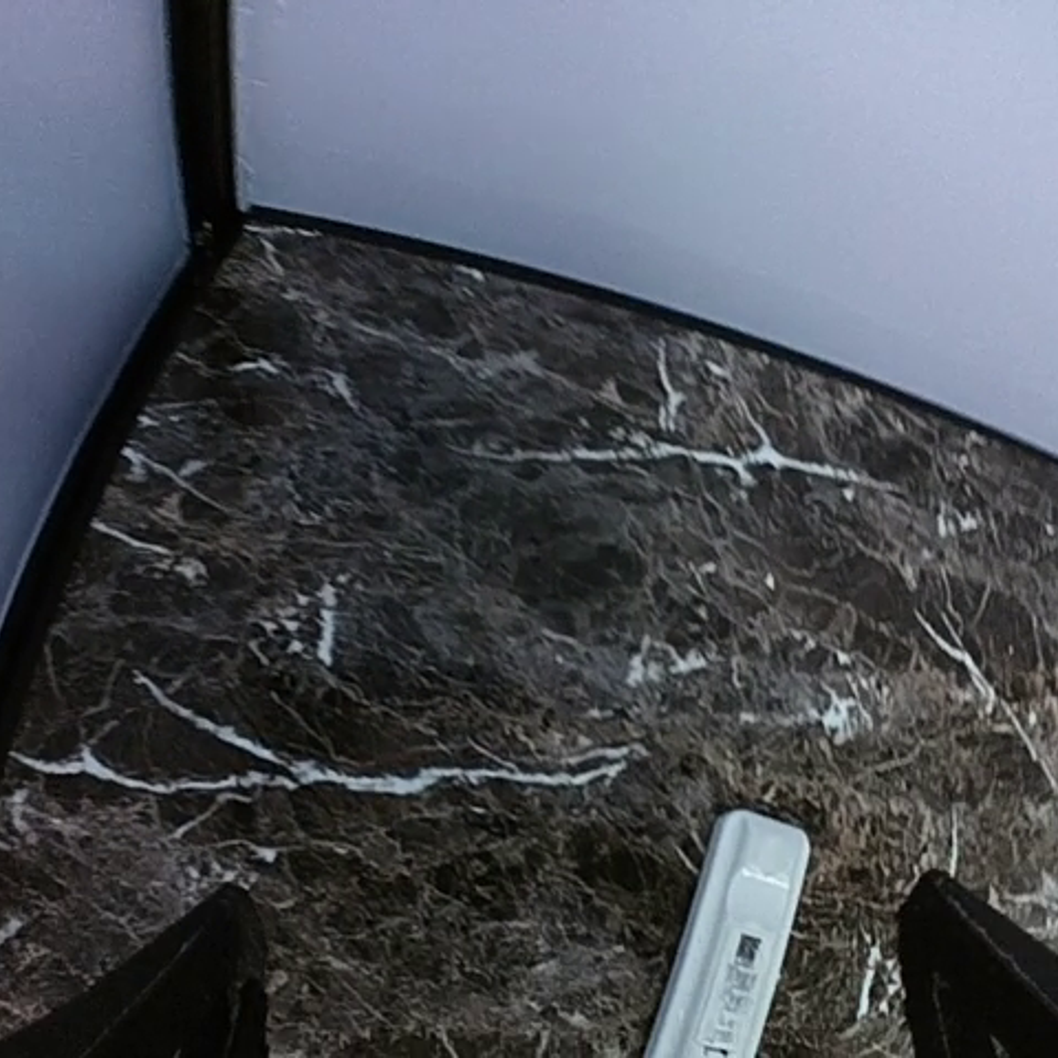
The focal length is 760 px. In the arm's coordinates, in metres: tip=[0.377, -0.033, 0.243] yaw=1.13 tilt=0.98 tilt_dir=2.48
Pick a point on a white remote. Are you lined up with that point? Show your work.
White remote: at (726, 970)
Spot straight below the gripper: (419, 927)
Offset right in the picture ~ 0.128 m
Offset up in the picture ~ -0.021 m
Picture right, in the arm's axes = (cos(yaw), sin(yaw)) = (cos(1.13), sin(1.13)) = (0.427, 0.904)
Picture up, in the arm's axes = (-sin(yaw), cos(yaw)) = (-0.904, 0.427)
Move = offset right * picture right + offset up * picture up = 0.128 * (0.427, 0.904) + (-0.021) * (-0.904, 0.427) = (0.074, 0.107) m
Goal = tip + move = (0.377, -0.033) + (0.074, 0.107) = (0.451, 0.074) m
Length of the move = sqrt(0.074**2 + 0.107**2) = 0.130 m
Lined up (within 0.02 m)? 0.130 >= 0.02, so no
